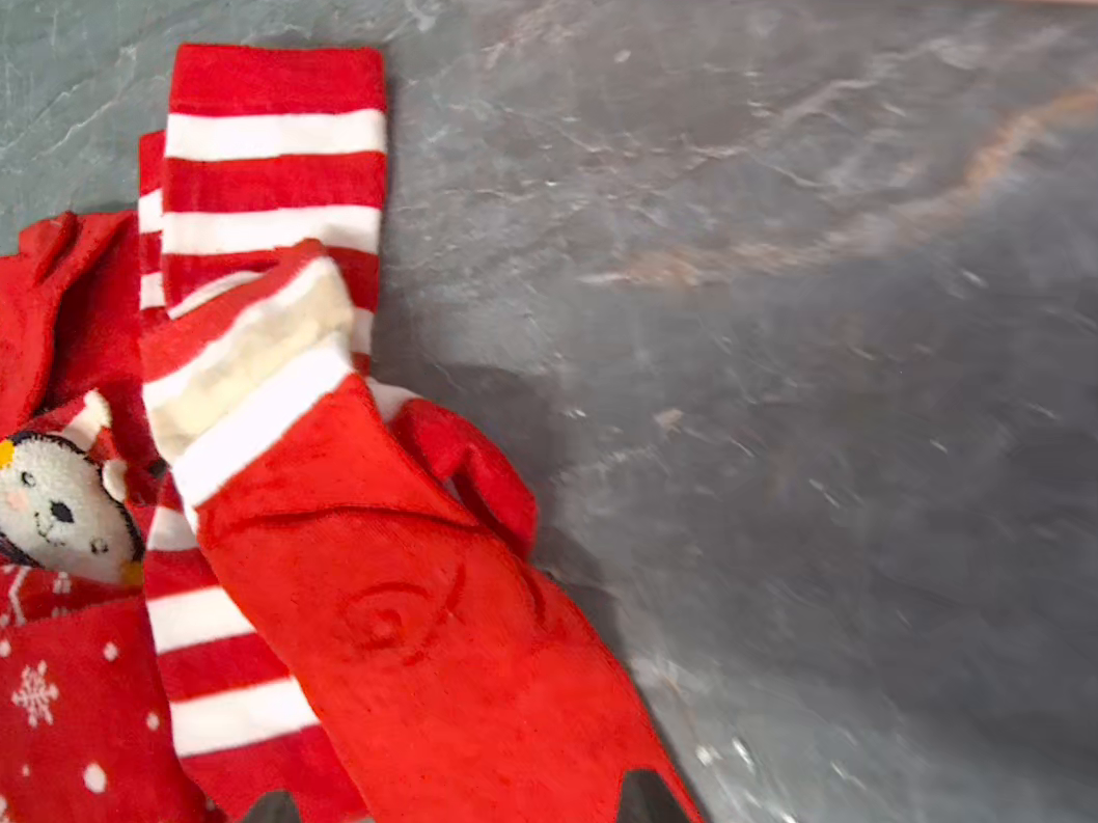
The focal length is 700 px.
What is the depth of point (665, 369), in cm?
19.2
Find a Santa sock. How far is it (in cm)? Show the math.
Location: (468, 690)
Endpoints: (331, 738), (576, 609)
Apparent span = √((576 − 331)² + (738 − 609)²) = 277 px
Real span ≈ 8.0 cm
Depth = focal length × real span ÷ apparent span = 700 × 8.0 ÷ 277 = 20.2 cm
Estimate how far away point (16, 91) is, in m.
0.355
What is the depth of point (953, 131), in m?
0.171
